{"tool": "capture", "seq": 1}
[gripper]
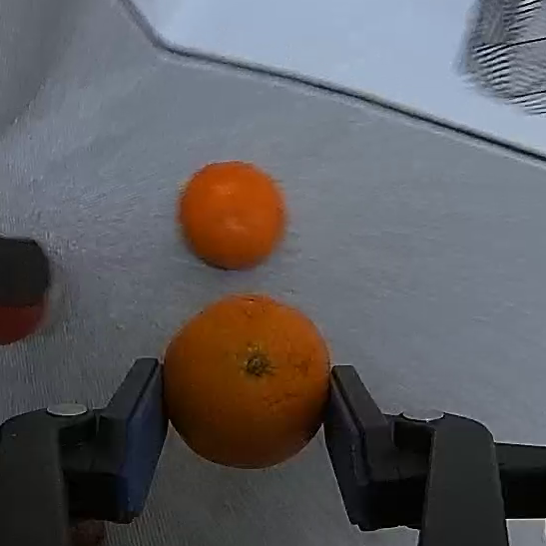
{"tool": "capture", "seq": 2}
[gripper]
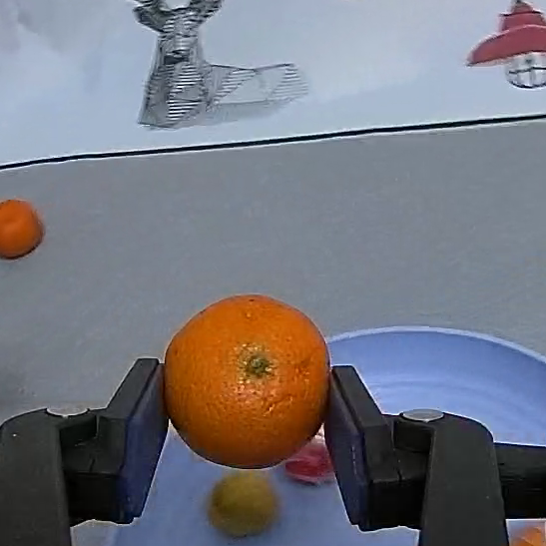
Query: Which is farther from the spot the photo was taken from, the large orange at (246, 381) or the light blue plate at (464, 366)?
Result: The light blue plate
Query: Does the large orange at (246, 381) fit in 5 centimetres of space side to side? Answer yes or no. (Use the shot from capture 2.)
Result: Yes
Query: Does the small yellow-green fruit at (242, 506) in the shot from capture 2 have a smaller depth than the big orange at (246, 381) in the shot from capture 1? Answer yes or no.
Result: No
